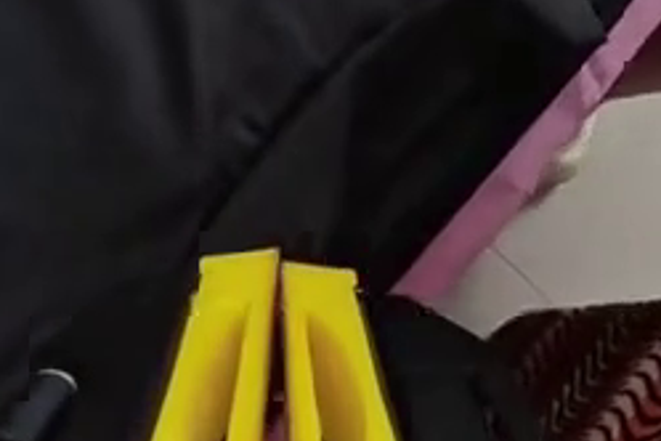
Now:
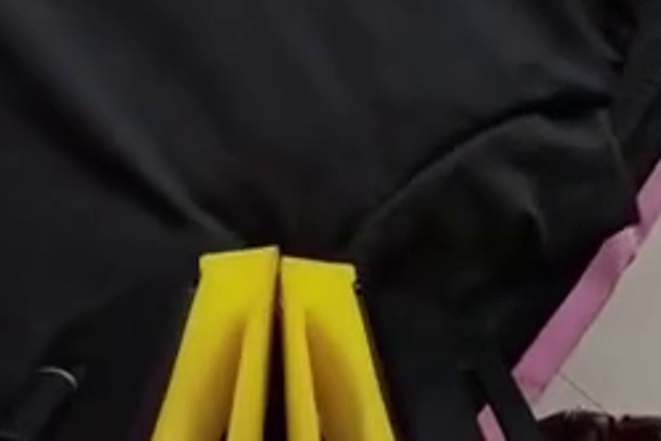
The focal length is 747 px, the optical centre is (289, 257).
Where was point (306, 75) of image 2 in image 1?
out of view
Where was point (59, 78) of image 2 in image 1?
out of view
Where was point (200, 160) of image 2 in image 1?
out of view
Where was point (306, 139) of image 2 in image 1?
out of view
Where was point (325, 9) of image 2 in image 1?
out of view
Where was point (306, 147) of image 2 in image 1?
out of view
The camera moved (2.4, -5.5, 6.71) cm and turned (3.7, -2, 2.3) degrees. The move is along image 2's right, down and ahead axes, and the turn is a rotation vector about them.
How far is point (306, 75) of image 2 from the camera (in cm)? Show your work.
Match in image 1: out of view, so can't triangulate
Estimated depth ≈ 22.0 cm
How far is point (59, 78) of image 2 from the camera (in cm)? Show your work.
Match in image 1: out of view, so can't triangulate
Estimated depth ≈ 21.7 cm
